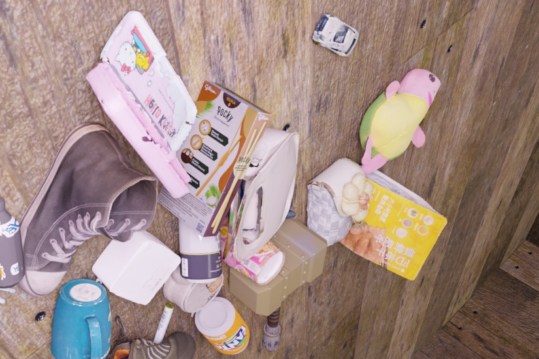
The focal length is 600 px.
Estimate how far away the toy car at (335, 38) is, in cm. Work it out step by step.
Edges: (316, 25), (355, 45)
Physical size ~ 6.9 cm
Size in pixels = sqrt((355 - 316)**2 + (45 - 25)**2) = 44 px
Distance from the camera = focal length * physical size / size in pixels = 600 * 6.9 / 44 = 94.1 cm
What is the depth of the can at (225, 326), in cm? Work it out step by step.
Edges: (205, 305), (241, 352)
Physical size ~ 11.6 cm
Size in pixels = sqrt((241 - 205)**2 + (352 - 305)**2) = 59 px
Distance from the camera = focal length * physical size / size in pixels = 600 * 11.6 / 59 = 118.0 cm
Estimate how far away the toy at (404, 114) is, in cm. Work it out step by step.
Edges: (432, 73), (364, 172)
Physical size ~ 23.5 cm
Size in pixels = sqrt((432 - 364)**2 + (172 - 73)**2) = 120 px
Distance from the camera = focal length * physical size / size in pixels = 600 * 23.5 / 120 = 117.5 cm
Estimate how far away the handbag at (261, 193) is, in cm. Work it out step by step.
Edges: (271, 127), (246, 259)
Physical size ~ 20.7 cm
Size in pixels = sqrt((271 - 246)**2 + (259 - 127)**2) = 134 px
Distance from the camera = focal length * physical size / size in pixels = 600 * 20.7 / 134 = 92.7 cm
